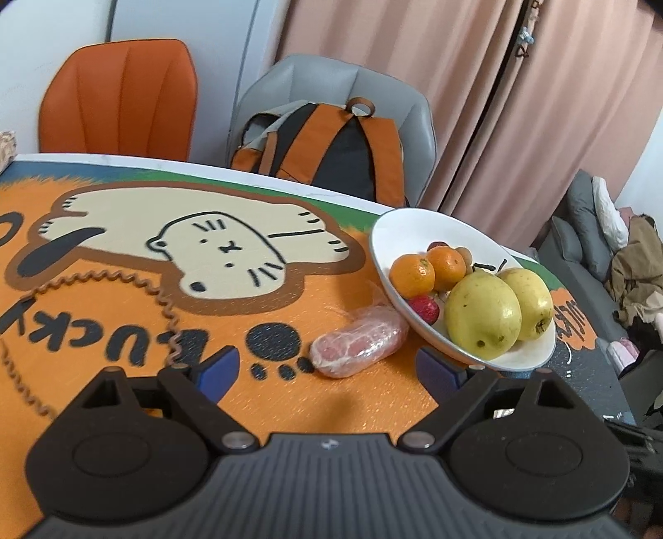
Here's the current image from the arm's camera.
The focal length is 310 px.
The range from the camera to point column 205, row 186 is 317mm.
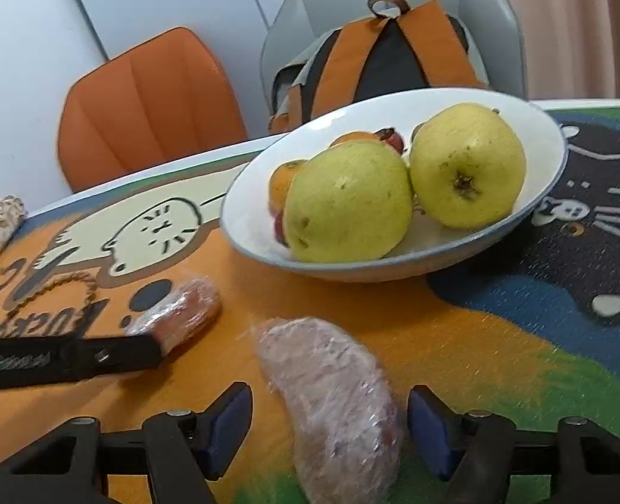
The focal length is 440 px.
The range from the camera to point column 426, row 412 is 108mm.
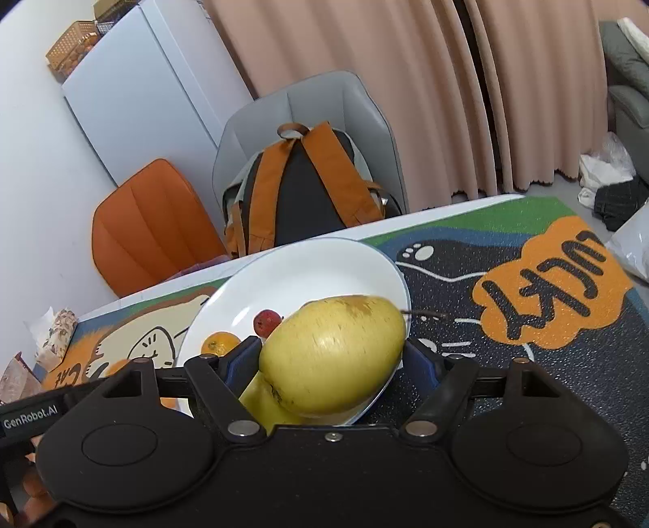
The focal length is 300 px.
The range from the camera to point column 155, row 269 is 964mm.
